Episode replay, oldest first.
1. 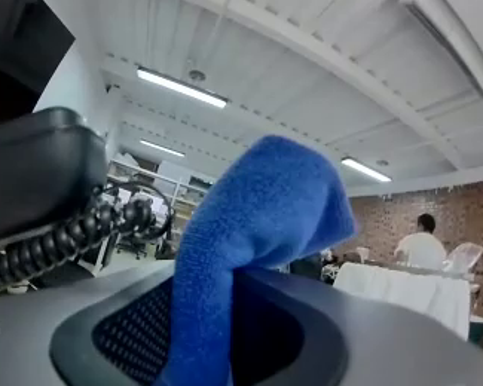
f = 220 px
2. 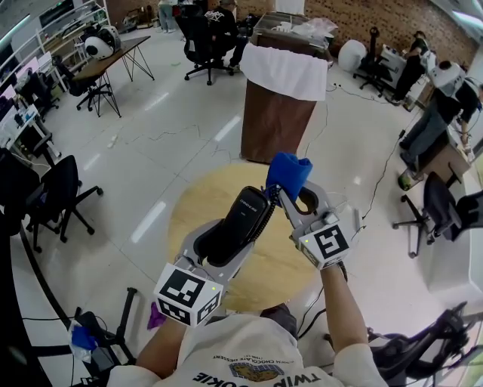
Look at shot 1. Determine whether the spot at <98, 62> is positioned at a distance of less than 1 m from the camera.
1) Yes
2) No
2
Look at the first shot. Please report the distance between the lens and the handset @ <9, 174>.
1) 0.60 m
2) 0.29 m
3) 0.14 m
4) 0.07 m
4
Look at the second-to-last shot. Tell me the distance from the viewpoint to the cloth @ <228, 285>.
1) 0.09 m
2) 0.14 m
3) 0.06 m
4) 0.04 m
1
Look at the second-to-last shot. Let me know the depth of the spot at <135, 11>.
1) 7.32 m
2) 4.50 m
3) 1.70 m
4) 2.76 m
3
